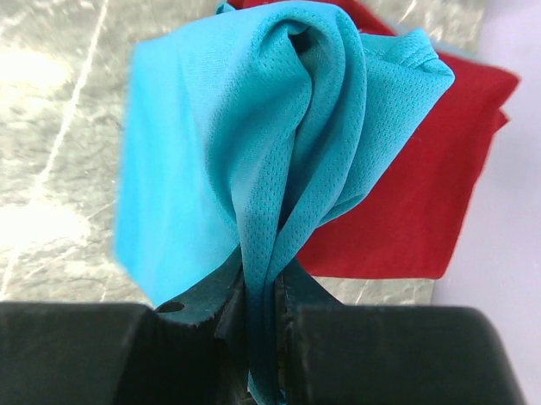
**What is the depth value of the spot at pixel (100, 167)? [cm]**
Maybe 28.4 cm.

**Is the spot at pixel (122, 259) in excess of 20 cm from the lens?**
Yes.

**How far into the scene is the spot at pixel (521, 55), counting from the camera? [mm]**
371 mm.

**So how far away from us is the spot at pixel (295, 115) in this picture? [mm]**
95 mm or so.

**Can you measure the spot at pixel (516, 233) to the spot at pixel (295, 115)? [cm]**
Approximately 40.5 cm.

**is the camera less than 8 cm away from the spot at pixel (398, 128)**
No.

